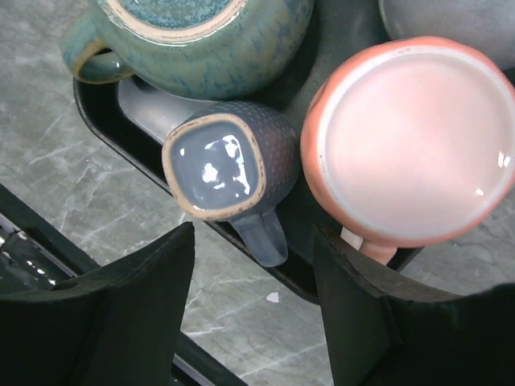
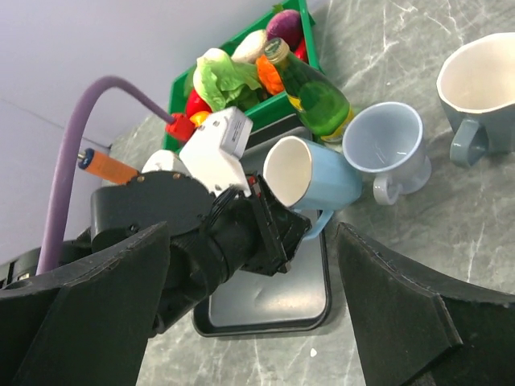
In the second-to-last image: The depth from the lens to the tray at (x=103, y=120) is 0.211 meters.
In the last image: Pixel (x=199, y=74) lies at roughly 0.621 meters from the camera.
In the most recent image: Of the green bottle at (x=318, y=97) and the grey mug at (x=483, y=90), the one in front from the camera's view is the grey mug.
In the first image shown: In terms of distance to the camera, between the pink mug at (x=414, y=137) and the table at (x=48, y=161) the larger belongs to the table.
